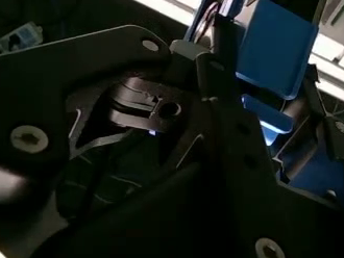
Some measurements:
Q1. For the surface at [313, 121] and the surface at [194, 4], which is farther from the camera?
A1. the surface at [194, 4]

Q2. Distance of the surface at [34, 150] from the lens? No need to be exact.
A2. roughly 7 cm

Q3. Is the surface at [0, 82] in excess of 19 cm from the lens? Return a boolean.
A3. false

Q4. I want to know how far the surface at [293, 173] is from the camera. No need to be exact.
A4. roughly 12 cm

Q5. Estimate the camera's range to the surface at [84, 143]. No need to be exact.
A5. roughly 10 cm

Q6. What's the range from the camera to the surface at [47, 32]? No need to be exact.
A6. roughly 137 cm

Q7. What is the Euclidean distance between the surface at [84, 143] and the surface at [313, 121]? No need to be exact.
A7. roughly 7 cm

